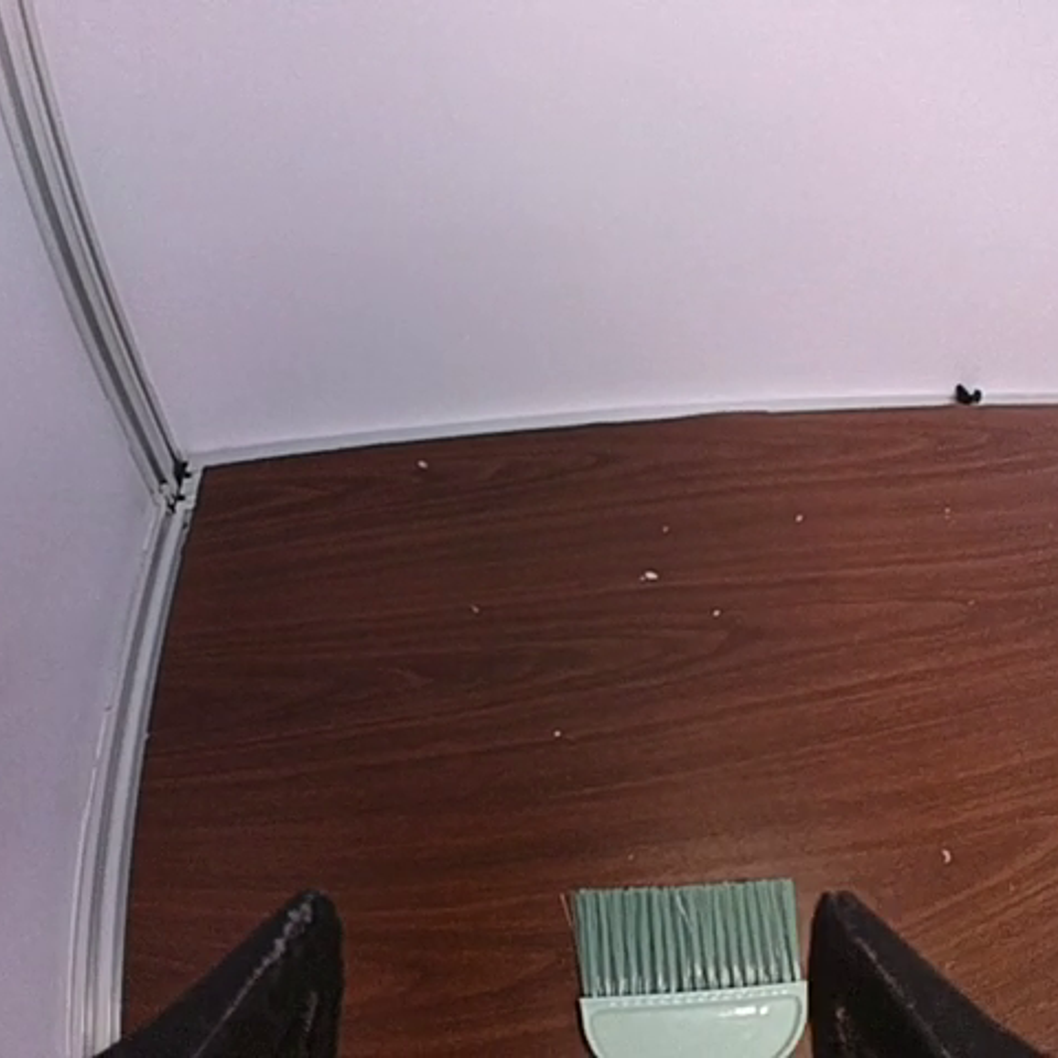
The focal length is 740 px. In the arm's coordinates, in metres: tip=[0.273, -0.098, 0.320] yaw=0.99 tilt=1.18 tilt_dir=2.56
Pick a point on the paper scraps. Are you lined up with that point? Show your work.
Paper scraps: at (651, 578)
Going straight down, the gripper lands: below the image
Offset right in the image ≈ 0.058 m
Offset up in the image ≈ 0.327 m
Image right, in the arm's axes = (cos(yaw), sin(yaw)) = (cos(0.99), sin(0.99)) = (0.549, 0.836)
Image up, in the arm's axes = (-sin(yaw), cos(yaw)) = (-0.836, 0.549)
Move = offset right × image right + offset up × image up = 0.058 × (0.549, 0.836) + 0.327 × (-0.836, 0.549) = (-0.242, 0.228) m
Target = tip + move = (0.273, -0.098) + (-0.242, 0.228) = (0.031, 0.130) m
Distance to move = √((-0.242)² + 0.228²) = 0.332 m
Lined up (within 0.02 m)? 0.332 ≥ 0.02, so no
